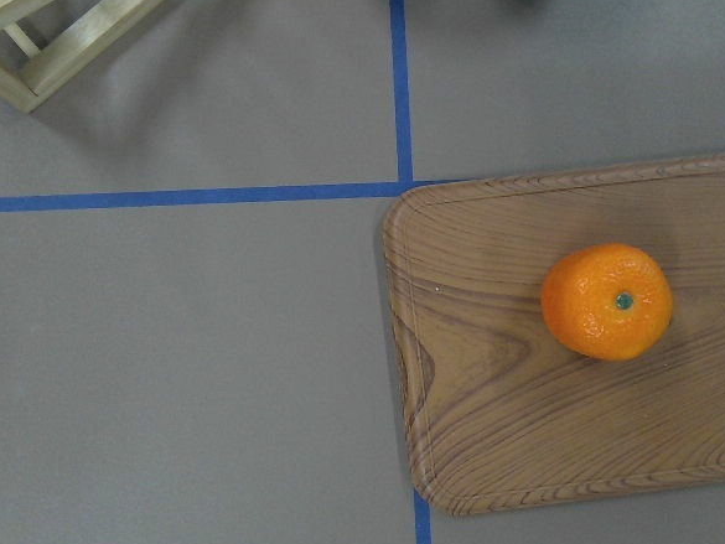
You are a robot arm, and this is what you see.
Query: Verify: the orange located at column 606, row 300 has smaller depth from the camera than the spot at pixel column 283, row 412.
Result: Yes.
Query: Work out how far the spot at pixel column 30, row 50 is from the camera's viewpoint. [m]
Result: 0.381 m.
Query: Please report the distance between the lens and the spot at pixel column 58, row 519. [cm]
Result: 37.3 cm.
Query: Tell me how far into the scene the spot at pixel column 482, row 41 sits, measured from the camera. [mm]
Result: 405 mm.
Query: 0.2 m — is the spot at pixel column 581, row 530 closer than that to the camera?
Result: No.
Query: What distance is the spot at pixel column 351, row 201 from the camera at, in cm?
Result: 39.4 cm.
